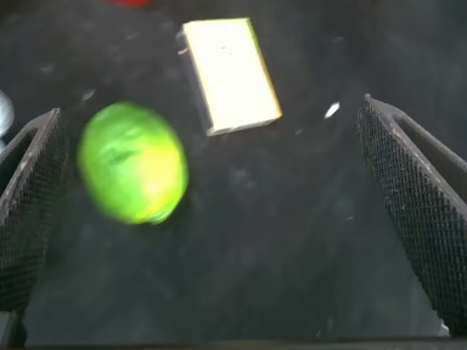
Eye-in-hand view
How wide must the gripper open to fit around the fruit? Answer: 6.9 cm.
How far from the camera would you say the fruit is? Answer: 23.6 cm.
